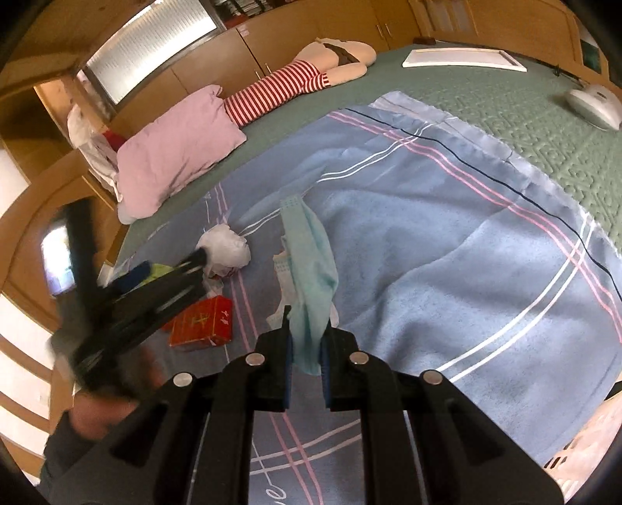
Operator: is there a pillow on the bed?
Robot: Yes, there's a pink one near the edge of the bed.
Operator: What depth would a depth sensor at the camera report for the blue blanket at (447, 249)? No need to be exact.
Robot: 21 centimeters.
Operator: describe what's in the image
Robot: A gripper holds a light-blue cloth-like item over a bed with a blue blanket, with a pink pillow, a red box, a crumpled white item and a red-and-white striped plush around it.
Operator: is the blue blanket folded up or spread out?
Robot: It's spread out flat across the bed.
